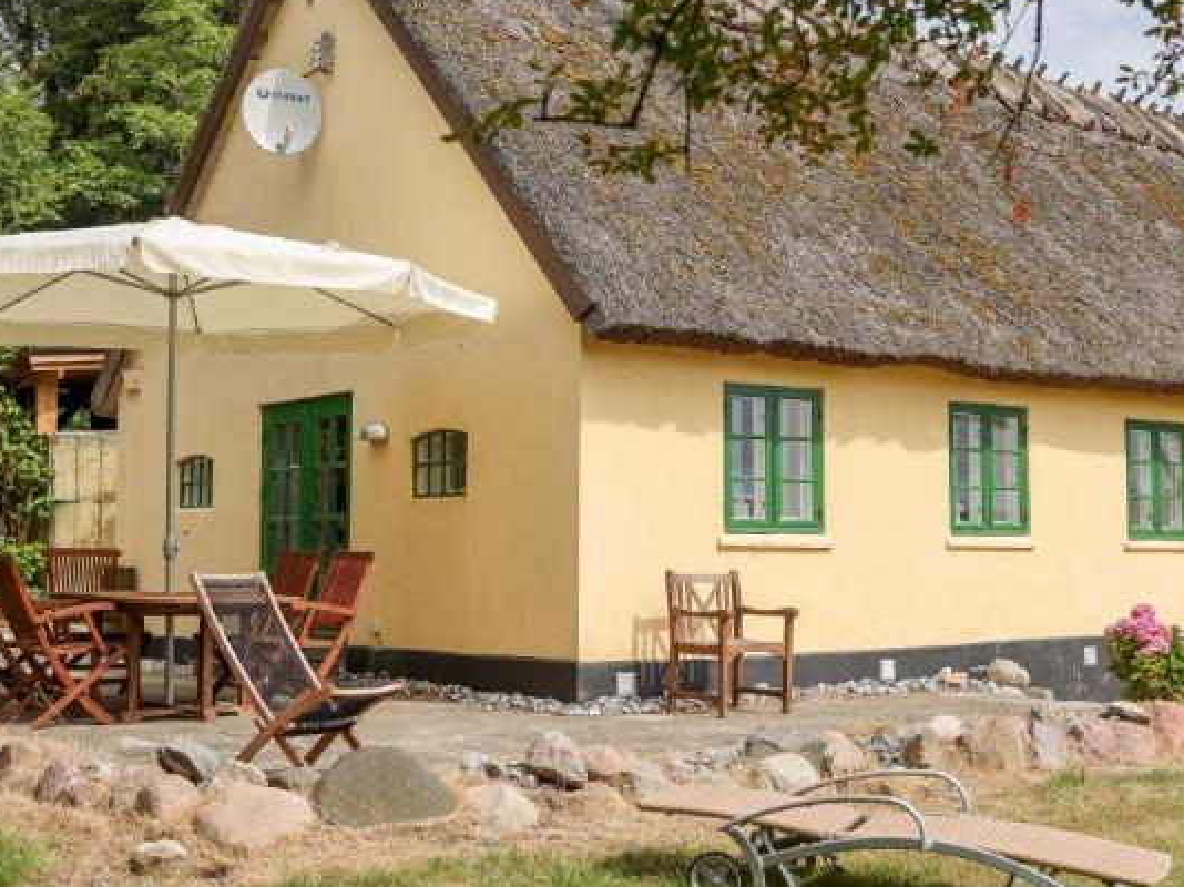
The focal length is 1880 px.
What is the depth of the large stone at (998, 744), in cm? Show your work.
Edge pixels: (964, 744), (1031, 744)
Physical size ≈ 32.4 cm
Apparent size = 1031 − 964 = 67 px
Distance from the camera = focal length × physical size ÷ apparent size = 1880 × 32.4 ÷ 67 = 909.1 cm
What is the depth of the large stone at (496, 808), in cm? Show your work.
Edge pixels: (461, 808), (539, 808)
Physical size ≈ 29.7 cm
Apparent size = 539 − 461 = 78 px
Distance from the camera = focal length × physical size ÷ apparent size = 1880 × 29.7 ÷ 78 = 715.8 cm
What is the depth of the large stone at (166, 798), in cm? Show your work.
Edge pixels: (133, 799), (200, 798)
Physical size ≈ 24.3 cm
Apparent size = √((200 − 133)² + (799 − 798)²) = 67 px
Distance from the camera = focal length × physical size ÷ apparent size = 1880 × 24.3 ÷ 67 = 681.9 cm
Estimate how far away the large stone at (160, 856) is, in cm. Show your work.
Edge pixels: (127, 861), (191, 853)
Physical size ≈ 21.6 cm
Apparent size = √((191 − 127)² + (861 − 853)²) = 64 px
Distance from the camera = focal length × physical size ÷ apparent size = 1880 × 21.6 ÷ 64 = 634.5 cm
